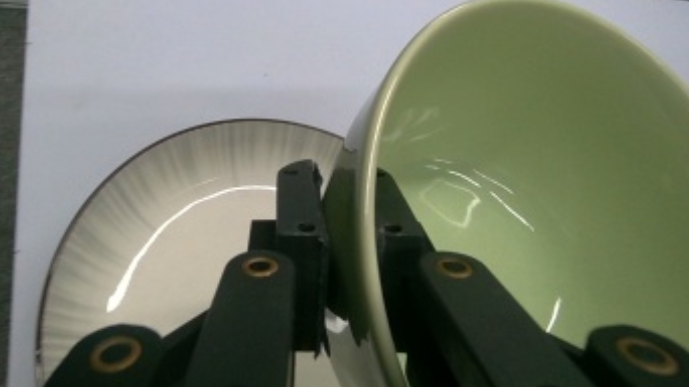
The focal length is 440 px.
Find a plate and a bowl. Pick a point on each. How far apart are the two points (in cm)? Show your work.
Plate: at (156, 232), depth ~ 19.5 cm
Bowl: at (536, 132), depth ~ 13.2 cm
Gap in the image plane ~ 14.0 cm
Depth gap = 19.5 - 13.2 = 6.3 cm
Distance = sqrt(gap in the image plane**2 + depth gap**2) = sqrt(14.0**2 + 6.3**2) = 15.4 cm
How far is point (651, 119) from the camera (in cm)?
11.1
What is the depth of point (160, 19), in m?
0.275
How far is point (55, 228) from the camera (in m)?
0.190
